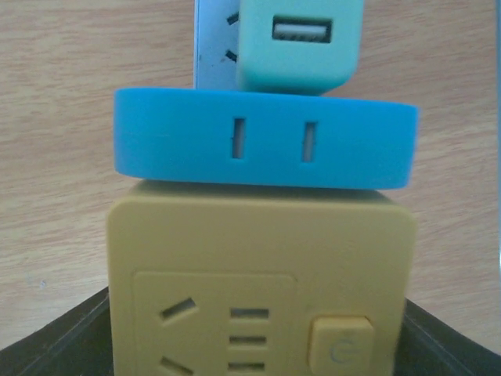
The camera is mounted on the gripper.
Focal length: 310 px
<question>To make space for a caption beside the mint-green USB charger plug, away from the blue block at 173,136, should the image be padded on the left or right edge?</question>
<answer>right</answer>
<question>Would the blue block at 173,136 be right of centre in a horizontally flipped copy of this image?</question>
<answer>yes</answer>
